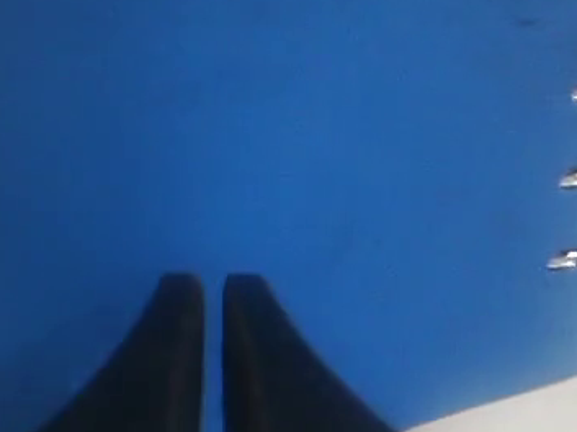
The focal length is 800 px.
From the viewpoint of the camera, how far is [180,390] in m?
0.09

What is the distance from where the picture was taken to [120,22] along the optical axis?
0.12 metres

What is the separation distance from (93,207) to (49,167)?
10 mm

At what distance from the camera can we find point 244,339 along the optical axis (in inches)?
3.92

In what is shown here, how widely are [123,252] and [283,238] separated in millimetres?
33

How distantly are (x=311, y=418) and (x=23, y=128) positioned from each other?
0.07m

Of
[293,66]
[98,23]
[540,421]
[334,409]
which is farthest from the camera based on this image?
[540,421]

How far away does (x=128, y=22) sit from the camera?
0.12m

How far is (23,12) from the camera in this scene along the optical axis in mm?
114

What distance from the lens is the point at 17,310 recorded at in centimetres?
12.6

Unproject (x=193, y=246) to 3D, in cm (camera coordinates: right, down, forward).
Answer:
(-1.7, 0.5, 14.2)

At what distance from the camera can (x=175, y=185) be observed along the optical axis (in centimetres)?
13.6

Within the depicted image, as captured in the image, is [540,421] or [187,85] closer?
[187,85]

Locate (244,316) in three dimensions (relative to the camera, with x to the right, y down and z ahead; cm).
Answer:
(-0.6, 1.3, 10.7)

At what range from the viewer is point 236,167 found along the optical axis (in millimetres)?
143

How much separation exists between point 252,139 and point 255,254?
2.2cm

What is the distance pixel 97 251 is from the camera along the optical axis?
13.1cm

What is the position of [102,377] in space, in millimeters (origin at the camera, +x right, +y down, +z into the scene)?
(-21, 18, 89)

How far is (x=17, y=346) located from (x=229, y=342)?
4.5cm

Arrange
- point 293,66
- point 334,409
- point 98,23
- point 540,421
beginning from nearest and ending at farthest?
1. point 334,409
2. point 98,23
3. point 293,66
4. point 540,421

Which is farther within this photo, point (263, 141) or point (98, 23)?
point (263, 141)
